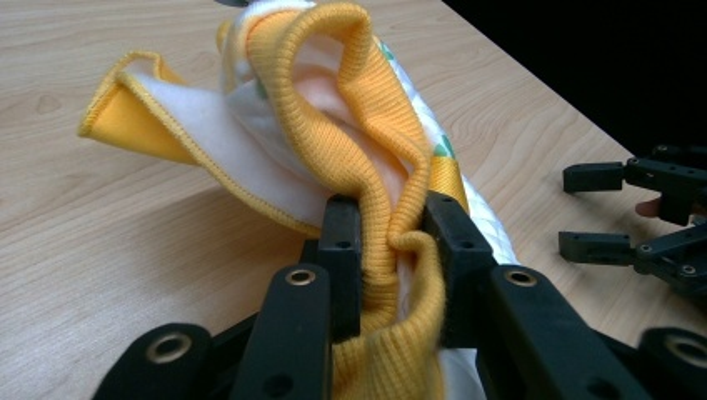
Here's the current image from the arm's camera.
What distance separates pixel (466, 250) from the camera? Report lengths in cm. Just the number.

7.5

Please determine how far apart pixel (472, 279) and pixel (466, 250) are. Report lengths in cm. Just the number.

0.7

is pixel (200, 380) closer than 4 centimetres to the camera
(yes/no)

No.

